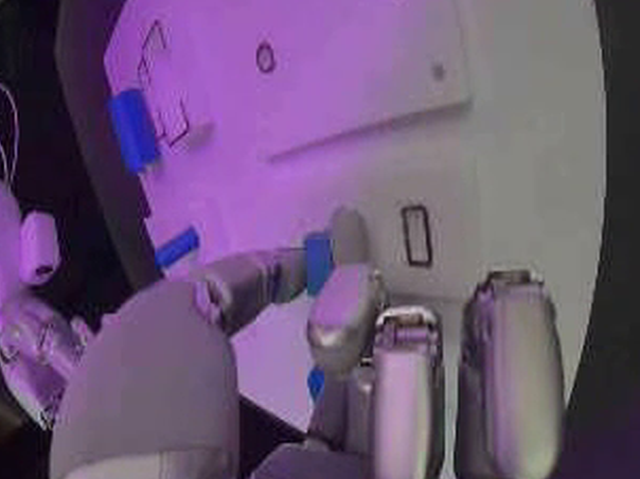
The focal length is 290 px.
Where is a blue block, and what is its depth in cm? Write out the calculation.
Pixel: (130, 113)
Endpoints: (124, 92), (143, 168)
Size in the image = √((143 − 124)² + (168 − 92)²) = 78 px
Actual size ≈ 6.3 cm
Depth = focal length × actual size ÷ size in the image = 290 × 6.3 ÷ 78 = 23.4 cm
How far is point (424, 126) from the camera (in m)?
0.103
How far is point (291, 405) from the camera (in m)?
0.300
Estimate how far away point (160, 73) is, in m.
0.177
